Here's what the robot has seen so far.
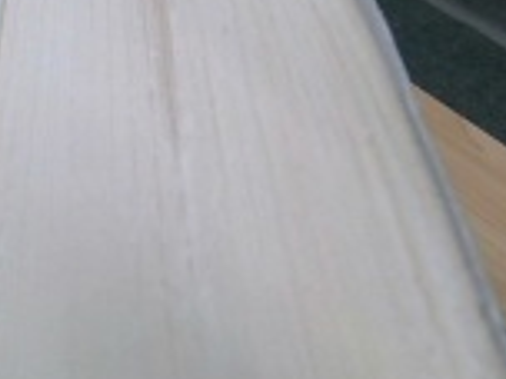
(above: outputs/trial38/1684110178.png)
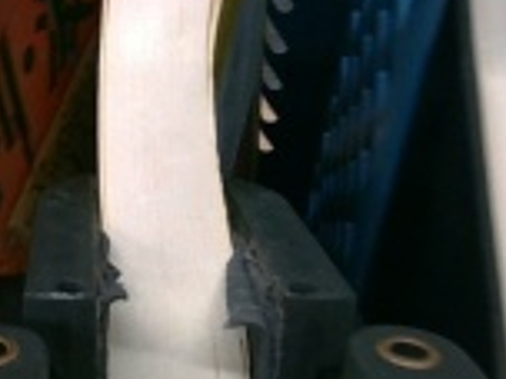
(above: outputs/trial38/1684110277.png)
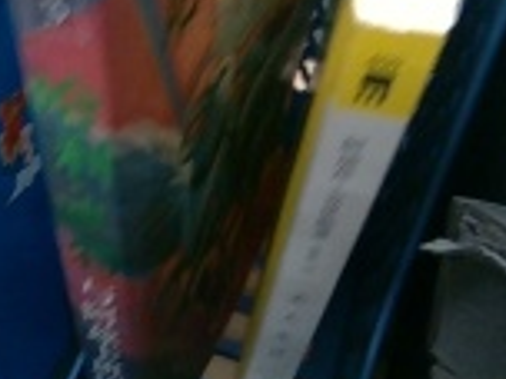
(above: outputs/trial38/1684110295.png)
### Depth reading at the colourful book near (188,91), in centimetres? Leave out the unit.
15.9

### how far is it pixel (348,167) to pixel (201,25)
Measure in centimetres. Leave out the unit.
4.2

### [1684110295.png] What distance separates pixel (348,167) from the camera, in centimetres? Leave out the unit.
14.7

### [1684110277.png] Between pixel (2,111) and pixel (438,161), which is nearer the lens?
pixel (2,111)

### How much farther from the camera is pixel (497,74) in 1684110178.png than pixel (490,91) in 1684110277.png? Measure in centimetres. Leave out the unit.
148.5

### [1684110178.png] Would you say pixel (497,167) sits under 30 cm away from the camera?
No.

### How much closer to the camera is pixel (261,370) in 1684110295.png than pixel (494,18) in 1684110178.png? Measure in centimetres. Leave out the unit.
148.3

